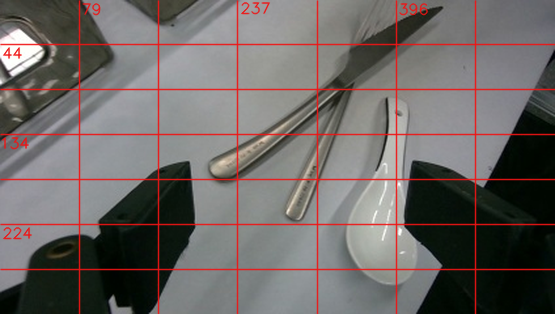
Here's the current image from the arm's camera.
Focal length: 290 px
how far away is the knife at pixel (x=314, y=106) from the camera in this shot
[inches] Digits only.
8.2
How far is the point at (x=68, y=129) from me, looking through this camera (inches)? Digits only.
7.4
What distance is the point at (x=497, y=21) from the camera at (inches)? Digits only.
10.3
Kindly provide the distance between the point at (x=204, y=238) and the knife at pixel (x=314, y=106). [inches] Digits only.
4.6
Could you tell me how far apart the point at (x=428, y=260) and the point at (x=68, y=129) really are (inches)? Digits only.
9.8
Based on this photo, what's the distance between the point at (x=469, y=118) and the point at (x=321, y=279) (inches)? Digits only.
6.6
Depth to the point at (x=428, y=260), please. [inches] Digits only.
7.0
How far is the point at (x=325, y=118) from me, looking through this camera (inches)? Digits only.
8.2
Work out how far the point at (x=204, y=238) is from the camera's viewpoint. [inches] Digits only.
6.7
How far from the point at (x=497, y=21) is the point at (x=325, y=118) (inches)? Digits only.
8.0
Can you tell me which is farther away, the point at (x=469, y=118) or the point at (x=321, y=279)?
point at (x=469, y=118)
